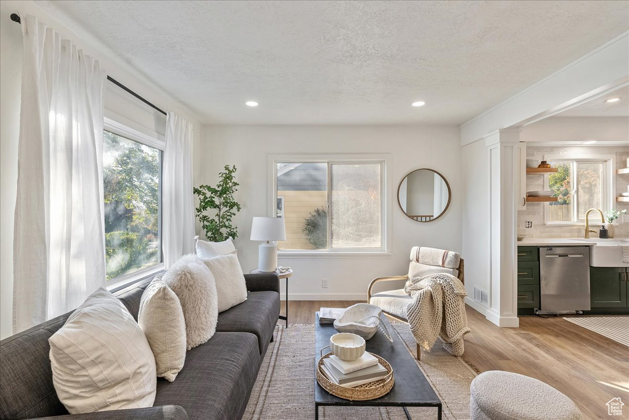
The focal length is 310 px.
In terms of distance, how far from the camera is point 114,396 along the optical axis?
1.17 metres

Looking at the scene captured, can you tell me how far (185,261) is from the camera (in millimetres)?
2111

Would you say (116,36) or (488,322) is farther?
(488,322)

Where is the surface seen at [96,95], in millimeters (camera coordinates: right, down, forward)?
(-1540, -814, 2180)

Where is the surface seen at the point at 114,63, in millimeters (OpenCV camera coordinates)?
(-1617, -1182, 2486)

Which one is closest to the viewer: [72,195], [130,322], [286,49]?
[130,322]

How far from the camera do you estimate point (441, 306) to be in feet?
9.05

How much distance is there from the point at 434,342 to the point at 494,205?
1870mm

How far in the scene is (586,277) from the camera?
377 centimetres

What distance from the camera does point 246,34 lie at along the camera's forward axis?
2082mm

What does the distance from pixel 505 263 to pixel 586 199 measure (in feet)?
6.74

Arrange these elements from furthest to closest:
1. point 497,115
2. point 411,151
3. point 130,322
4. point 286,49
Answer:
point 411,151, point 497,115, point 286,49, point 130,322

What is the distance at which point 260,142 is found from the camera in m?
4.50

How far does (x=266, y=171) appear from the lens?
4492 millimetres

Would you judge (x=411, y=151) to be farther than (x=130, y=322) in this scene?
Yes

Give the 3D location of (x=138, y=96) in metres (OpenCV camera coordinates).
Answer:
(-1.57, -1.02, 2.75)

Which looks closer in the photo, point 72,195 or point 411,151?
point 72,195

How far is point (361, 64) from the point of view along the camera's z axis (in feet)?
8.27

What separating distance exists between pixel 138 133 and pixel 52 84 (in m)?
1.10

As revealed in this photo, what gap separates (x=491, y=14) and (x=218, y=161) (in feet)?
12.0

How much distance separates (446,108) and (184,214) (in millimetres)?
3330

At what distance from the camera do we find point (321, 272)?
14.7ft

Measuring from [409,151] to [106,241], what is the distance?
384 cm
